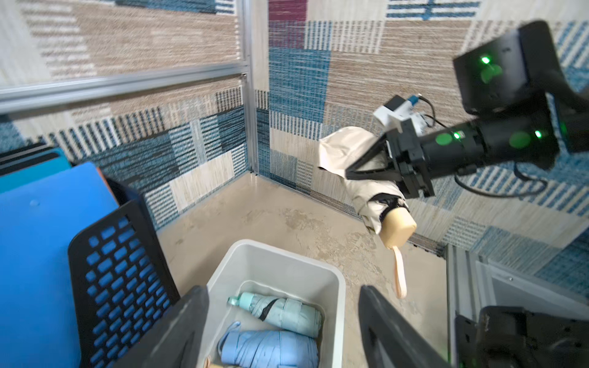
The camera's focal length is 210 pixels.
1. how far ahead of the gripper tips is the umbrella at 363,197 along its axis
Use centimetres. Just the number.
16.8
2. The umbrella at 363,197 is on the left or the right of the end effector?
right
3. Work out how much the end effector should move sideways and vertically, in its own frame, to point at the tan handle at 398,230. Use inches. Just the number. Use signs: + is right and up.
[5.1, -2.7]
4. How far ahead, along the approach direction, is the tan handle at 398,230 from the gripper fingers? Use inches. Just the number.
4.8
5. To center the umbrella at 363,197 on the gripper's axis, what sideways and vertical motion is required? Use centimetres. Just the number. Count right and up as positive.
[10.4, -5.4]
